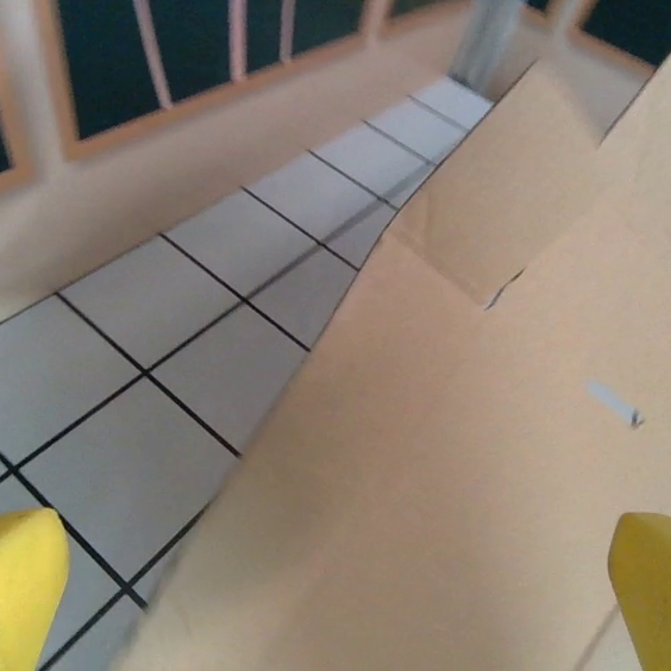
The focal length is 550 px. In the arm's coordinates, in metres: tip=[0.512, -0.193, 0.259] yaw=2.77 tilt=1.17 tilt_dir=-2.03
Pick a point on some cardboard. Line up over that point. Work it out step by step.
Cardboard: pixel (418, 513)
Spot straight below the gripper: (277, 650)
Error right in the image ≈ 0.041 m
Error up in the image ≈ 0.036 m
Image right, in the arm's axes = (cos(yaw), sin(yaw)) = (cos(2.77), sin(2.77)) = (-0.932, 0.363)
Image up, in the arm's axes = (-sin(yaw), cos(yaw)) = (-0.363, -0.932)
Move = error right × image right + error up × image up = 0.041 × (-0.932, 0.363) + 0.036 × (-0.363, -0.932) = (-0.051, -0.019) m
Target = tip + move = (0.512, -0.193) + (-0.051, -0.019) = (0.461, -0.212) m
Length of the move = √((-0.051)² + (-0.019)²) = 0.054 m
Lined up to begin with (within 0.02 m)? 0.054 ≥ 0.02, so no
